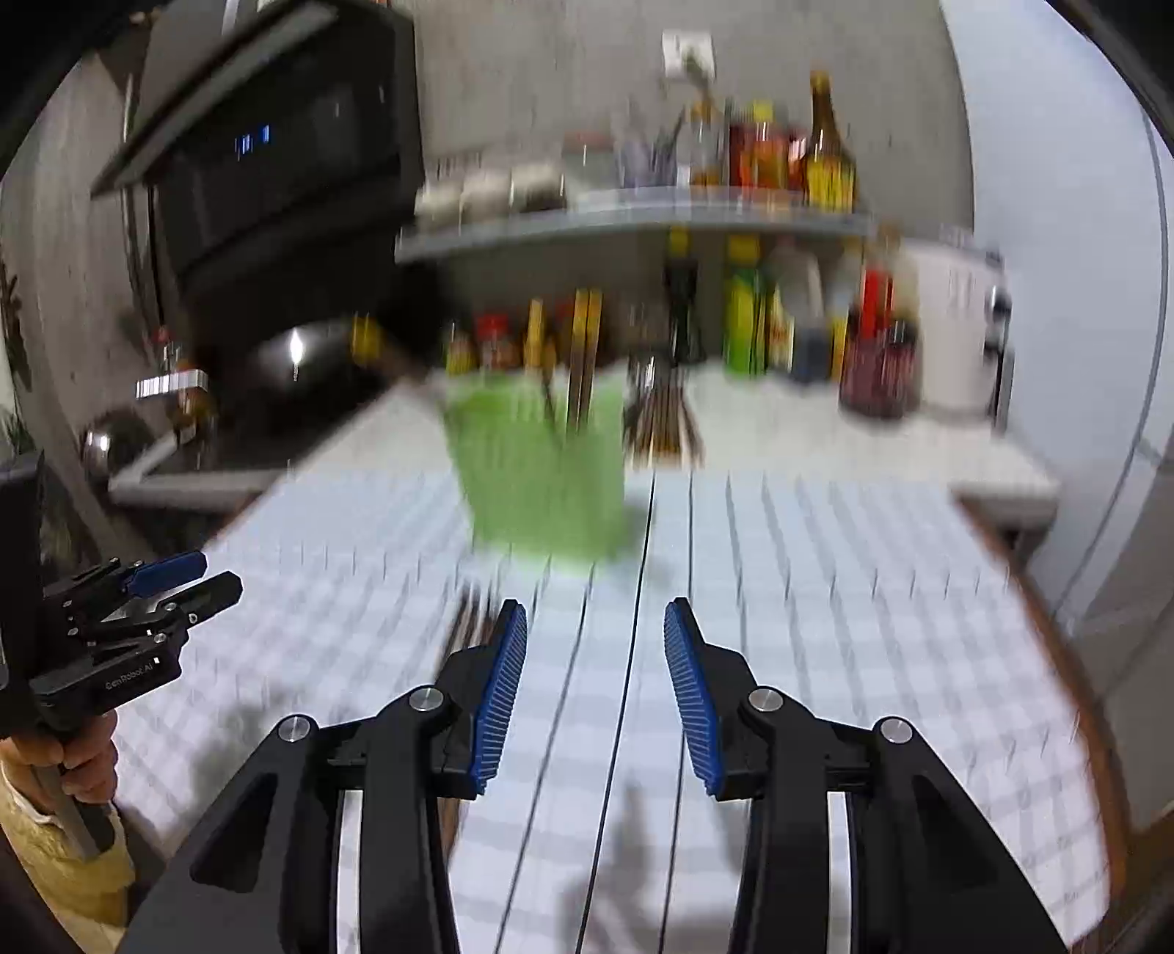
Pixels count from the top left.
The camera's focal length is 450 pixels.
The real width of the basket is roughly 13.8 centimeters.
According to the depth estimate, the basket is 34.6 centimeters from the camera.
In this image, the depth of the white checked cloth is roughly 31.2 centimeters.
